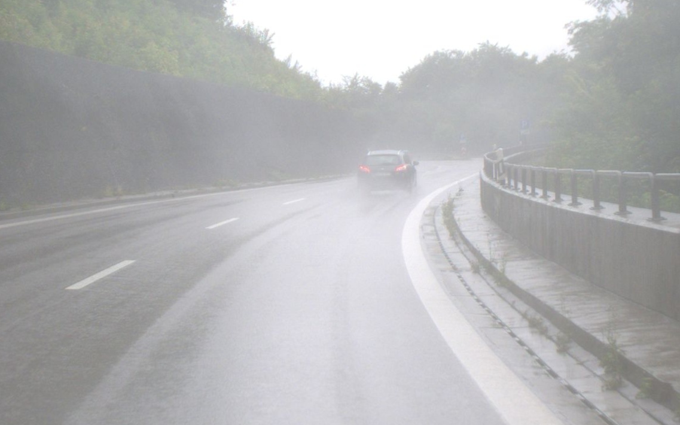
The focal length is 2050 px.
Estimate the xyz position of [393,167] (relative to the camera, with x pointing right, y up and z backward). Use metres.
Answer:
(1.71, 1.40, -65.42)

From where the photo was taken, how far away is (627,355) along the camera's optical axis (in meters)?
13.9

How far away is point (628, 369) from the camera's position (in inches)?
544

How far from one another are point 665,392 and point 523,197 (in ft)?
76.3

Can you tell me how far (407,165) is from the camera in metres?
65.2

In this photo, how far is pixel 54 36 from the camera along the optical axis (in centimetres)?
6304

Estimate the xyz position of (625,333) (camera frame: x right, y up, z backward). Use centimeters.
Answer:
(194, -82, -1404)

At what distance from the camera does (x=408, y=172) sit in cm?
6542

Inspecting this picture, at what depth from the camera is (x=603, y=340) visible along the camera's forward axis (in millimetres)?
15674

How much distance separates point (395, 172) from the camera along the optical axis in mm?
65405

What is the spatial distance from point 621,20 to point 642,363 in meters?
40.1

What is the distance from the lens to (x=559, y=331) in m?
17.4

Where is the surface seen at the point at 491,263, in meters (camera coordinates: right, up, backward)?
(2.00, -0.66, -27.11)

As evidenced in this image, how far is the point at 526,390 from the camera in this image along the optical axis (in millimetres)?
13305
